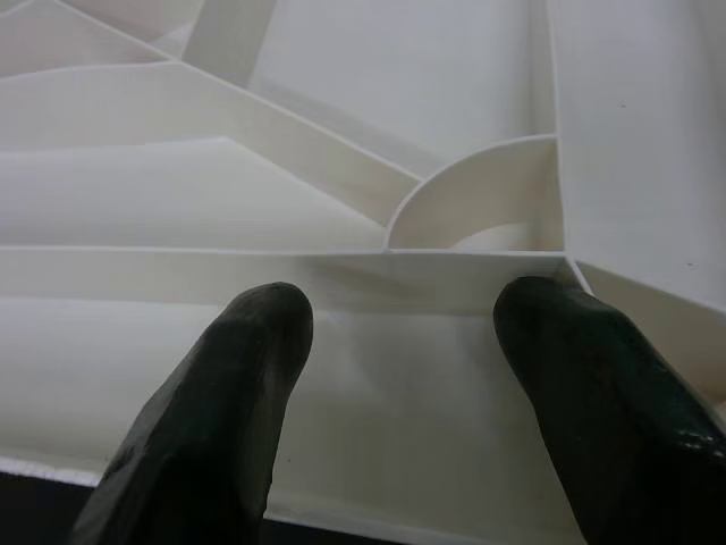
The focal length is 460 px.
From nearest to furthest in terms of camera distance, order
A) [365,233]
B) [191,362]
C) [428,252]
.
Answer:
[191,362]
[428,252]
[365,233]

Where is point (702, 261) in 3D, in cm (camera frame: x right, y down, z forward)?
(8.4, -0.3, 11.4)

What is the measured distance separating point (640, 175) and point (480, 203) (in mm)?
52

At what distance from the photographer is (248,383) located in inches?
2.49

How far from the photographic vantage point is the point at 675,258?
11.7 cm

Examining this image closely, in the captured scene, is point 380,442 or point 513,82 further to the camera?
point 513,82

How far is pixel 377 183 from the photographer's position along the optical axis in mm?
132

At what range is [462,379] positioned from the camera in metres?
0.110

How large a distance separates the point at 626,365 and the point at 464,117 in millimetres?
111

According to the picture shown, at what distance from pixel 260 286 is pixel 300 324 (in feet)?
0.041

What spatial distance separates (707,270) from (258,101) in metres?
0.132

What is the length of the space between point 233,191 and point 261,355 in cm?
10.1

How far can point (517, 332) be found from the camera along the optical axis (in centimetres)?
9.1

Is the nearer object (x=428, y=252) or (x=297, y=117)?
(x=428, y=252)

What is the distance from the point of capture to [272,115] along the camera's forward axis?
0.144 meters

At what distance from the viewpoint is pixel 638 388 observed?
0.060 m

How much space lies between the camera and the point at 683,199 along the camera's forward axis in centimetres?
12.6

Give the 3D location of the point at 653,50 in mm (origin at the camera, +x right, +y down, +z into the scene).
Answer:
(94, -73, 150)

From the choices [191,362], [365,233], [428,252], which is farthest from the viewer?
[365,233]

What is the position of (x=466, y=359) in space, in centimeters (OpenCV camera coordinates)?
(2.4, 2.1, 11.1)

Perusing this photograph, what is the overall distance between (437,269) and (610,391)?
47 millimetres

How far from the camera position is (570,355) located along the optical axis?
0.072 m
